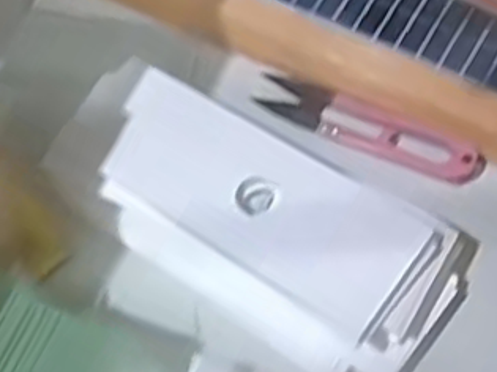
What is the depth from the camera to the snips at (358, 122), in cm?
40.1
